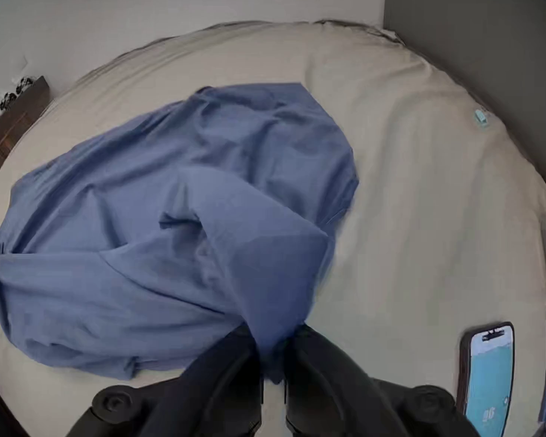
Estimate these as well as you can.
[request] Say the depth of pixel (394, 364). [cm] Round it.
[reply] 11 cm
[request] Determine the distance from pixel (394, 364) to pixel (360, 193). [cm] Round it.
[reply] 14 cm
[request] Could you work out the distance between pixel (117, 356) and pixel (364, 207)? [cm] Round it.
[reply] 23 cm
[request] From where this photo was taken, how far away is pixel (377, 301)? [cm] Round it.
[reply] 13 cm
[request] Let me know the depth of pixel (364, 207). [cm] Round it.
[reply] 17 cm
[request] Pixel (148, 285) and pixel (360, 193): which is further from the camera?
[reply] Pixel (360, 193)
